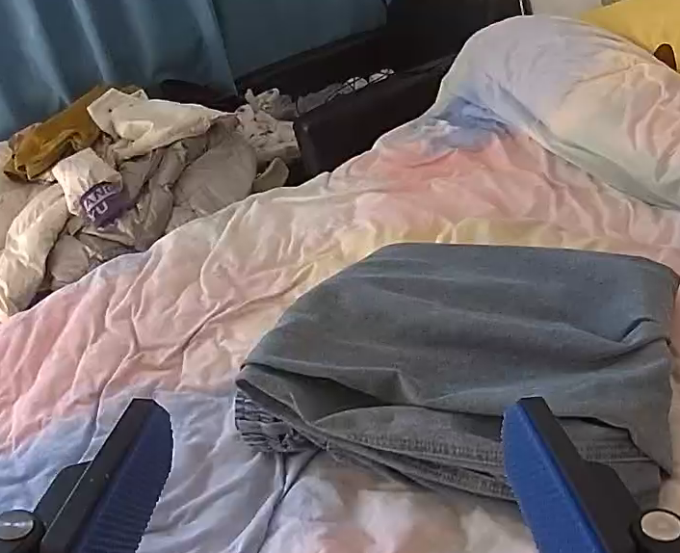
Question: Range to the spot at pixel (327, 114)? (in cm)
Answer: 118.5

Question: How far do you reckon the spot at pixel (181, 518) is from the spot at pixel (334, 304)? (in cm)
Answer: 22.6

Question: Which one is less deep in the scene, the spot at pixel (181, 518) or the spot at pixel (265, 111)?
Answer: spot at pixel (181, 518)

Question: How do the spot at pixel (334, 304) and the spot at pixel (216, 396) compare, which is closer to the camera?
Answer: spot at pixel (334, 304)

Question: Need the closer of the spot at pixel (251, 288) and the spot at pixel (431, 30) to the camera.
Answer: spot at pixel (251, 288)

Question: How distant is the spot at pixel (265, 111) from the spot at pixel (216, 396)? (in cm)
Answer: 113.1

